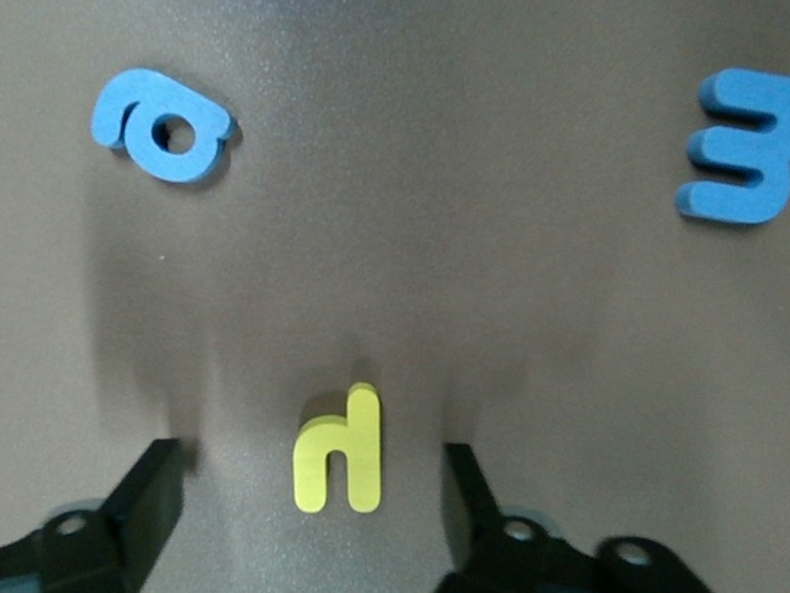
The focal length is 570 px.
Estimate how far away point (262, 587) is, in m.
0.16
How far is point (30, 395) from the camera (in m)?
0.16
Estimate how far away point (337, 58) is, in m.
0.15
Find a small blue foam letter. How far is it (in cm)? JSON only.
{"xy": [770, 100], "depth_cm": 13.8}
